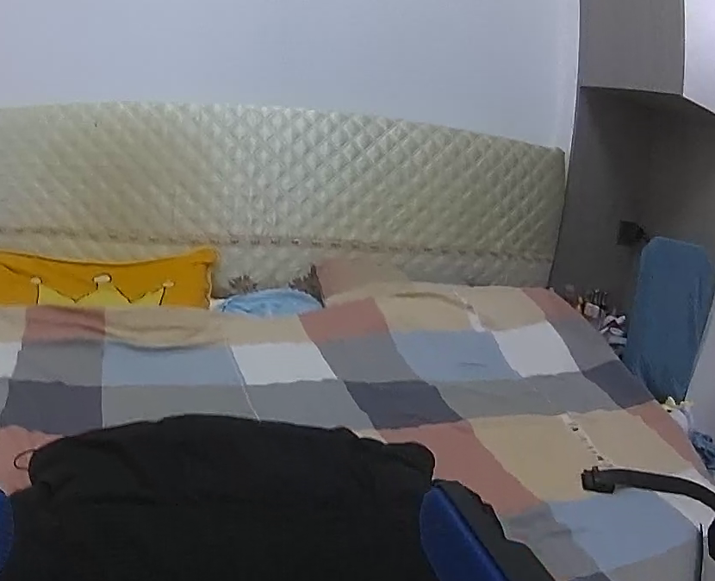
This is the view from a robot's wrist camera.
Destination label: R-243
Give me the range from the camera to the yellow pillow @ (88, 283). 1138 millimetres
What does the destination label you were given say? The destination label says R-243.
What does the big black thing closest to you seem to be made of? Fabric
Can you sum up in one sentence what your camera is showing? A bed with a colourful checked cover stands against a wall, with a dark fabric item in the foreground.
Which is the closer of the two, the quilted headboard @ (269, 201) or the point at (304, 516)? The point at (304, 516)
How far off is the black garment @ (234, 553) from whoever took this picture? 388 millimetres
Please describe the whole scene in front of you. A bed with a patchwork-style checked cover and a padded, diamond-stitched headboard stands against a pale wall. An orange-yellow pillow with a crown design lies near the headboard, and something made of black fabric with blue parts beside it fills the foreground. On the right are grey cabinetry, a blue upright object and some small items in a cluttered corner.
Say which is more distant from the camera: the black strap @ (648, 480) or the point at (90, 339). The point at (90, 339)
